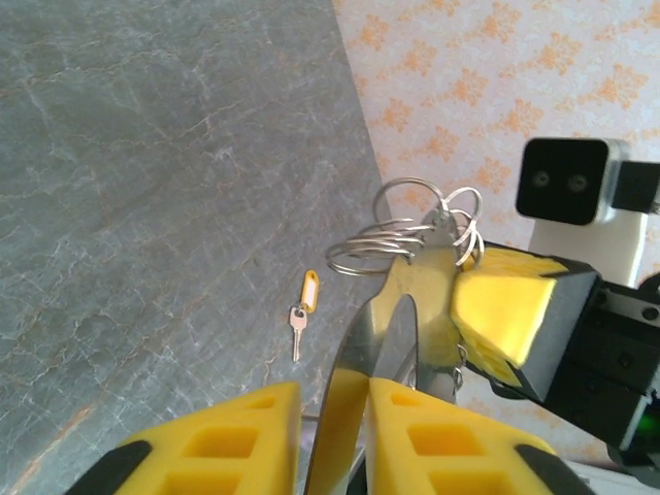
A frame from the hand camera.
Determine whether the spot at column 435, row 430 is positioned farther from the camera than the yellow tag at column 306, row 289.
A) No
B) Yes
A
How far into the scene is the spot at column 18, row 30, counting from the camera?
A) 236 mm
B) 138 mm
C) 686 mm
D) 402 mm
A
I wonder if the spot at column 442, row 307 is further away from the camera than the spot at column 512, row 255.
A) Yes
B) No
B
